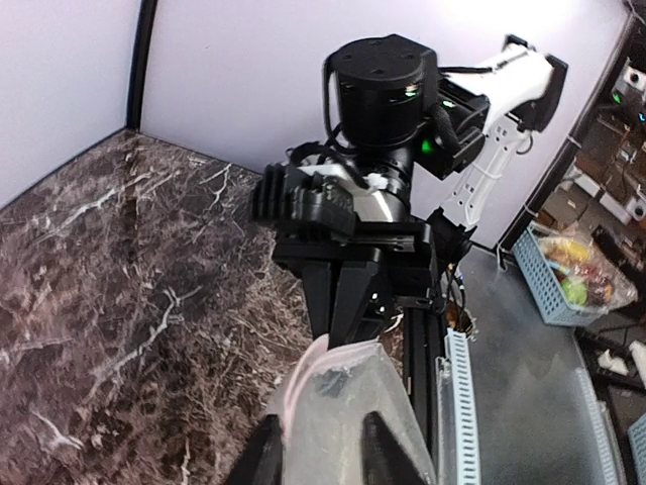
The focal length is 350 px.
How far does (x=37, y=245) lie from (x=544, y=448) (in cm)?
85.6

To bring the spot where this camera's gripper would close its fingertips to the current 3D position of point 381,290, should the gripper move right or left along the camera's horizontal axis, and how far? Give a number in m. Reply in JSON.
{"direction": "right", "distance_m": 0.037}

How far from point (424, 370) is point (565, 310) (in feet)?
1.367

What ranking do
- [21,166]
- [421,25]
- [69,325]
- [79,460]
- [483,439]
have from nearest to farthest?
[79,460], [69,325], [483,439], [21,166], [421,25]

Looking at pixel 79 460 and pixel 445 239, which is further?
pixel 445 239

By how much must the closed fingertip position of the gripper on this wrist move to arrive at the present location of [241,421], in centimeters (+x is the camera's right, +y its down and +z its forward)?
(-8.3, 14.2, 25.0)

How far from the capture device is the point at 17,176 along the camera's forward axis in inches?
18.25

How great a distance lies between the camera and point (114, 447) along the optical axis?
0.884 feet

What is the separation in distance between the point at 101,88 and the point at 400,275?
2.491 feet

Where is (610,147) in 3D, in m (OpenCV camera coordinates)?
(0.677, -0.222, 0.569)

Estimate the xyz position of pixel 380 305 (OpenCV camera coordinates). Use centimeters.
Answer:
(4.1, 3.8, 21.2)

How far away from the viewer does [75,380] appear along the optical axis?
0.991 feet

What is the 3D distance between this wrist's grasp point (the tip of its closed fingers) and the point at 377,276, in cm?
11.1

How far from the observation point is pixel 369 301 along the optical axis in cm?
20.2

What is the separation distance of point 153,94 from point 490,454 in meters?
1.009

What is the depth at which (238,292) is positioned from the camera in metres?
0.484

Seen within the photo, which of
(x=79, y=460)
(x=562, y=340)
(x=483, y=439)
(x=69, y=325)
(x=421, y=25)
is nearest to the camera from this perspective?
(x=79, y=460)

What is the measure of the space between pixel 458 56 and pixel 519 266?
1.775 feet

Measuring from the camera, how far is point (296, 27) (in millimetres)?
618

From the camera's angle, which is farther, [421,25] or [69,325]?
[421,25]

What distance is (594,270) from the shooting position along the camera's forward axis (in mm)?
641

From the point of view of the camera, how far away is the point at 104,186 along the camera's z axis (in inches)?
21.90

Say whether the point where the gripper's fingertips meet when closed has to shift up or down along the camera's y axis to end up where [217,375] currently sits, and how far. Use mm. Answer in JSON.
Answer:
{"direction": "down", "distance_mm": 100}

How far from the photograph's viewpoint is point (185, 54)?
0.686 m

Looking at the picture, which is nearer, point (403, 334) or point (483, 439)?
point (483, 439)

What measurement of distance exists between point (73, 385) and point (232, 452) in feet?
1.152

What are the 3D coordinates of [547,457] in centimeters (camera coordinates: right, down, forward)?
(37.2, 34.0, 39.2)
